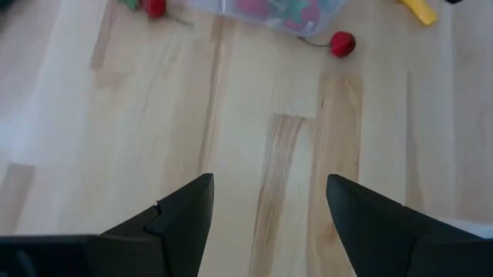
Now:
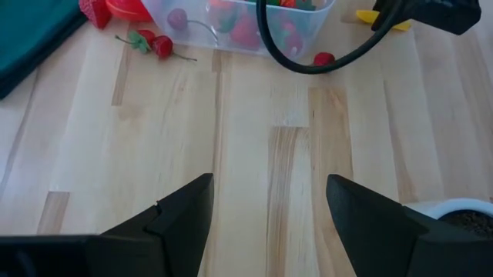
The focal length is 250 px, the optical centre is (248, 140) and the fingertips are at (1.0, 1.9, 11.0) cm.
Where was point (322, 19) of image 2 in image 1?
out of view
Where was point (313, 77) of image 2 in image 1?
[327, 61]
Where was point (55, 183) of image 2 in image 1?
[17, 156]
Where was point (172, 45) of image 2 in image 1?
[165, 4]
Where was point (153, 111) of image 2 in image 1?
[138, 82]
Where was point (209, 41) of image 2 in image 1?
[210, 3]
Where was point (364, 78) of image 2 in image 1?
[385, 66]
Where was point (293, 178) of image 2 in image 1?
[291, 175]
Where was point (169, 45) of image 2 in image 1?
[162, 3]
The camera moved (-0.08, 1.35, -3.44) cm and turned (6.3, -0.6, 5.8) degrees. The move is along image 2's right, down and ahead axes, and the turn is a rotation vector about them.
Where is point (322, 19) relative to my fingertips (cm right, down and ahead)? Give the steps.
Same point in image 1: out of view, so can't triangulate
Depth by eye: about 22.4 cm
Right of the camera: about 6.7 cm
Down from the camera: about -11.0 cm
Offset = (right, down, depth) - fingertips = (6.7, -11.0, 22.4) - (1.0, 1.9, 11.0) = (5.7, -12.9, 11.4) cm
Between the fingers? no
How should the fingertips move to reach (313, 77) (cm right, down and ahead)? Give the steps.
Same point in image 1: (327, 61)
Lens distortion: small
Corrected for the turn = (327, 61) rotated by (-6.3, 0.6, -5.8) degrees = (321, 83)
Disparity in x = 321 - 313 = 8 px, too small to triangulate
Depth by eye: about 28.5 cm
Right of the camera = (x - centre x) * depth / focal length = (313 - 248) * 28.5 / 250 = 7.4 cm
Down from the camera = (y - centre y) * depth / focal length = (77 - 140) * 28.5 / 250 = -7.2 cm
Offset = (right, down, depth) - fingertips = (7.4, -7.2, 28.5) - (1.0, 1.9, 11.0) = (6.4, -9.1, 17.5) cm
Between the fingers? no
